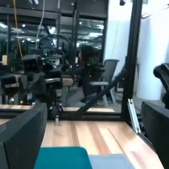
**Is the tupperware at (62, 156) beyond where the jaws end up after a 280 mm advance along their pointing direction? Answer yes or no.**
No

**Gripper needs to face the tupperware at (62, 156). What's the shift across and up/down?**
47 mm left / 233 mm down

